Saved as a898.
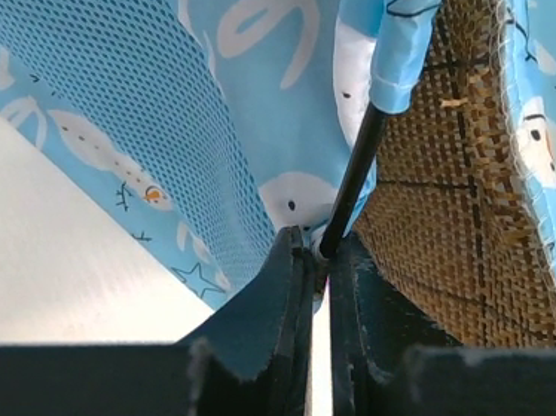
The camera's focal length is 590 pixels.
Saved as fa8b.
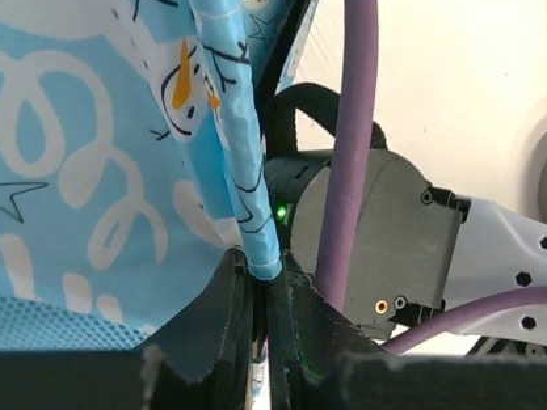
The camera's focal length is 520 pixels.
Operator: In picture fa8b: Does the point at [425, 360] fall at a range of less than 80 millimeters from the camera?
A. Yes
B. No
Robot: A. Yes
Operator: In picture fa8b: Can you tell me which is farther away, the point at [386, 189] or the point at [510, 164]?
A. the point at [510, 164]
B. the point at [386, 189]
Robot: A. the point at [510, 164]
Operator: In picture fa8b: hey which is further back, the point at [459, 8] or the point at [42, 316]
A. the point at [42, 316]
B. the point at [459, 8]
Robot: B. the point at [459, 8]
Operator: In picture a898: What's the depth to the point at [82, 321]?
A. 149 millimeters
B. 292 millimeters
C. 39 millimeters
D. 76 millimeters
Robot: B. 292 millimeters
